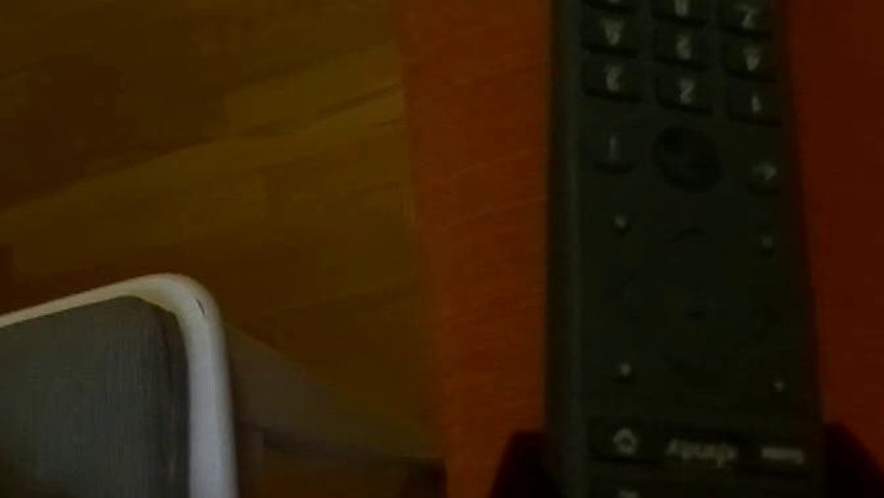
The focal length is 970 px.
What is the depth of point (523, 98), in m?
0.212
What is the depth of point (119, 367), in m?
0.464
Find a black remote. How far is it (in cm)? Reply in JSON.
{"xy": [685, 418], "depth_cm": 14.9}
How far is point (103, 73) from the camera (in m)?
1.196
